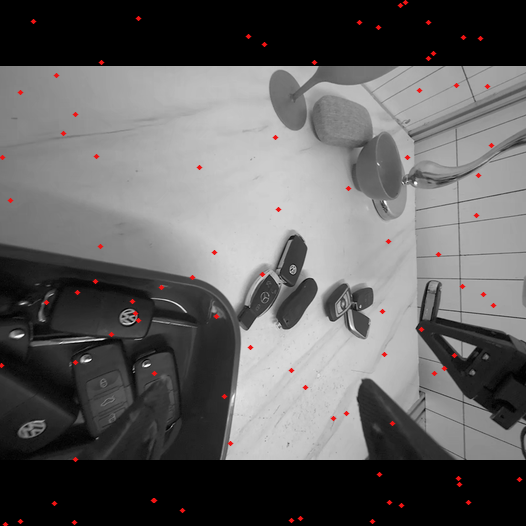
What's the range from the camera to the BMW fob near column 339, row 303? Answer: ~14.1 in
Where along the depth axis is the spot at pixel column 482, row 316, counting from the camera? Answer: ~22.4 in
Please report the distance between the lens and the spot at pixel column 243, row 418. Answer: ~10.1 in
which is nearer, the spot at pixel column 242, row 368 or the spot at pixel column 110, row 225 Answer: The spot at pixel column 110, row 225
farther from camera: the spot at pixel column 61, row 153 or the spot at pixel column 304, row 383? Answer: The spot at pixel column 304, row 383
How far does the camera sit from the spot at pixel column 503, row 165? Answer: ~21.7 in
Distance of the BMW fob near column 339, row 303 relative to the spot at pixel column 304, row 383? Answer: ~4.9 in
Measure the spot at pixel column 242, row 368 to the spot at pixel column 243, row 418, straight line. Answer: ~2.2 in
